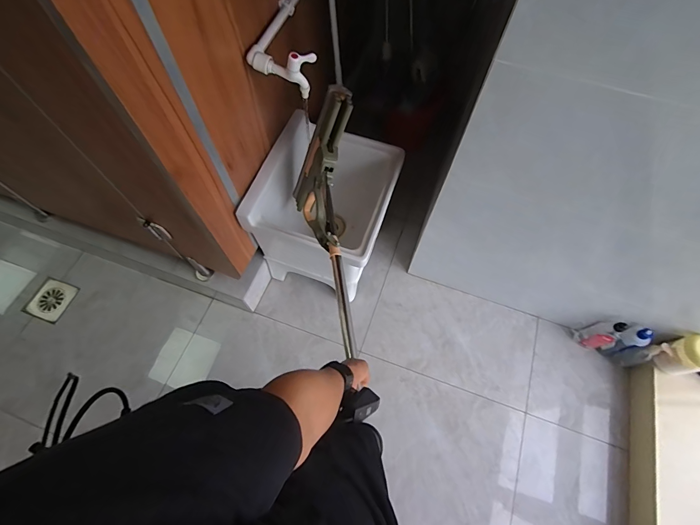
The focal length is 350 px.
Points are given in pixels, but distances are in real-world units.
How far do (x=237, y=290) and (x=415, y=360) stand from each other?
67.3cm

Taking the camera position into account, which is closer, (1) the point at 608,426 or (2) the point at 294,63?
(2) the point at 294,63

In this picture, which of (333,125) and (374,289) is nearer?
(333,125)

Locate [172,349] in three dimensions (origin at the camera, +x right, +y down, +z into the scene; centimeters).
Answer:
(-65.7, 32.0, 129.1)

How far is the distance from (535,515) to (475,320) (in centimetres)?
63.2

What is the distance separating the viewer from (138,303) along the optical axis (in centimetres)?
132.7

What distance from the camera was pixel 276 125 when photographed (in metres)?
1.00

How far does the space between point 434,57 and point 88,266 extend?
5.142ft

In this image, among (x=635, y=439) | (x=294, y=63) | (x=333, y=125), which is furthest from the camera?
(x=635, y=439)

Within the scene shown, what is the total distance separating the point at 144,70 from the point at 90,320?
3.455ft

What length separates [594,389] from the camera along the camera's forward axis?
1.28m

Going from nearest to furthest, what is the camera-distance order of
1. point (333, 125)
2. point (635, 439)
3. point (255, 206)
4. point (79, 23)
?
point (79, 23) → point (333, 125) → point (255, 206) → point (635, 439)

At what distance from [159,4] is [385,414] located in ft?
3.96

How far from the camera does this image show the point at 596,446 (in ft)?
4.06

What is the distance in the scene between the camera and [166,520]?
0.480 ft

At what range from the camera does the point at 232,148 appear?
844 millimetres

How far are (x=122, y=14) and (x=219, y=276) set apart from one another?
84.8 cm

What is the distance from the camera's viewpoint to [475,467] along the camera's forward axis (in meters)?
1.15

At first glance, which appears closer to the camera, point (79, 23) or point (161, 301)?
point (79, 23)

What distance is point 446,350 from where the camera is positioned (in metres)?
1.29

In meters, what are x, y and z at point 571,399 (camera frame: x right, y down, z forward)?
(0.798, 0.493, 1.260)

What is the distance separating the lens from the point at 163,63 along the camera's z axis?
585 millimetres

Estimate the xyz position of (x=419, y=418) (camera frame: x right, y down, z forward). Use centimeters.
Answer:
(23.9, 53.7, 120.5)
